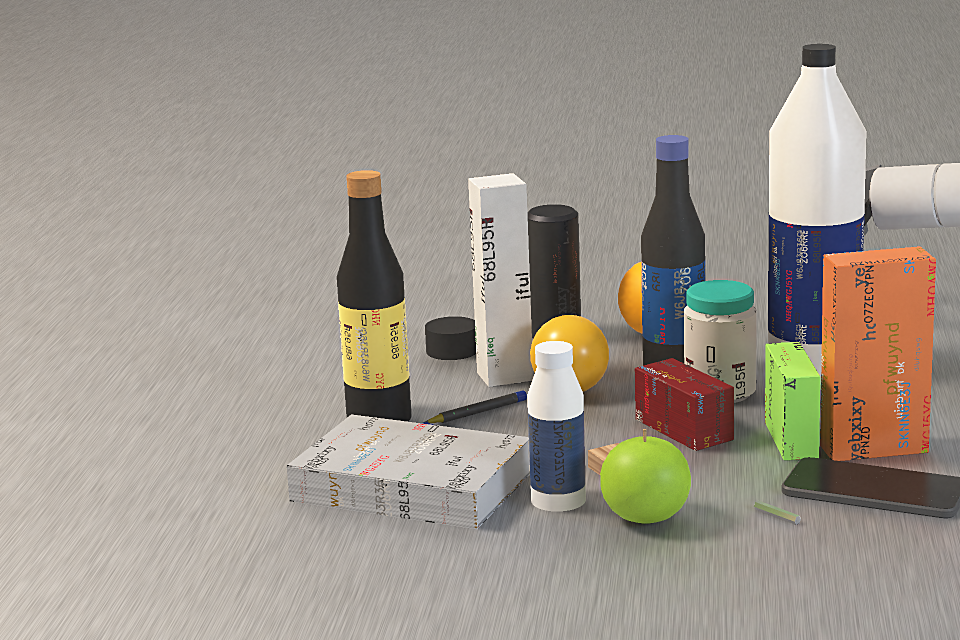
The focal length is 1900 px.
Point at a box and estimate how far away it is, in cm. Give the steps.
Location: (877, 353)
Endpoints: (876, 457), (879, 250)
Size in pixels = sqrt((879 - 876)^2 + (457 - 250)^2) = 207 px
Physical size: about 17.9 cm
Depth = focal length * physical size / size in pixels = 1900 * 17.9 / 207 = 164.3 cm
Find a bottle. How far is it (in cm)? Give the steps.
Location: (669, 253)
Endpoints: (672, 135), (672, 357)
Size in pixels = 357 - 135 = 222 px
Physical size: about 21.0 cm
Depth = focal length * physical size / size in pixels = 1900 * 21.0 / 222 = 179.7 cm
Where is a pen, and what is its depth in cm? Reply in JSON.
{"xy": [479, 407], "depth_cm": 174.5}
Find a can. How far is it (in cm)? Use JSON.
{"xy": [553, 263], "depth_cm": 188.3}
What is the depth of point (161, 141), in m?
2.819
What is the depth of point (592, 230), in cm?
228.9
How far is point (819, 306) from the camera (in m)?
1.756
